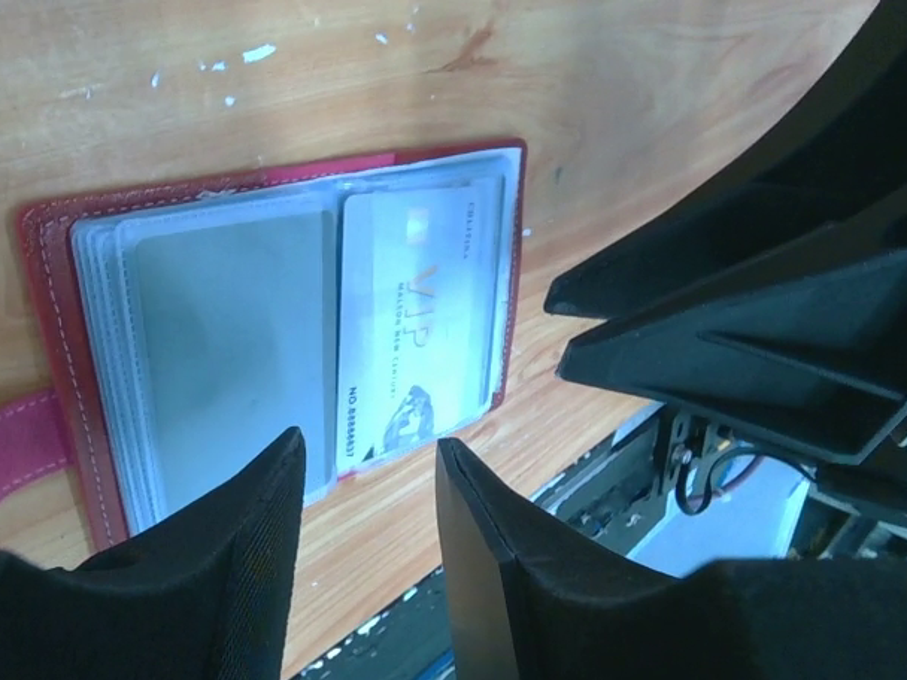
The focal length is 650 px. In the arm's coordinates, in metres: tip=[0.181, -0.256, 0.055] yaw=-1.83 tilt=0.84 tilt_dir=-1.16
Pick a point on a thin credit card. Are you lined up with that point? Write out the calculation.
Thin credit card: pixel (416, 245)
Where the gripper would land if it went straight down: (276, 387)
Error right in the picture ≈ 0.049 m
Error up in the picture ≈ 0.034 m
Picture right, in the arm's axes = (cos(yaw), sin(yaw)) = (cos(-1.83), sin(-1.83)) = (-0.256, -0.967)
Picture up, in the arm's axes = (-sin(yaw), cos(yaw)) = (0.967, -0.256)
Move = error right × picture right + error up × picture up = 0.049 × (-0.256, -0.967) + 0.034 × (0.967, -0.256) = (0.020, -0.056) m
Goal = tip + move = (0.181, -0.256) + (0.020, -0.056) = (0.201, -0.312) m
Length of the move = √(0.020² + (-0.056)²) = 0.059 m
Lined up (within 0.02 m)? 0.059 ≥ 0.02, so no
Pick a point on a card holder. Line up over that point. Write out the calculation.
Card holder: pixel (66, 433)
Where the gripper would land if it went straight down: (276, 387)
Error right in the picture ≈ -0.054 m
Error up in the picture ≈ 0.000 m
Picture right, in the arm's axes = (cos(yaw), sin(yaw)) = (cos(-1.83), sin(-1.83)) = (-0.256, -0.967)
Picture up, in the arm's axes = (-sin(yaw), cos(yaw)) = (0.967, -0.256)
Move = error right × picture right + error up × picture up = -0.054 × (-0.256, -0.967) + 0.000 × (0.967, -0.256) = (0.014, 0.052) m
Goal = tip + move = (0.181, -0.256) + (0.014, 0.052) = (0.195, -0.204) m
Length of the move = √(0.014² + 0.052²) = 0.054 m
Lined up before moving (within 0.02 m)? 0.054 ≥ 0.02, so no
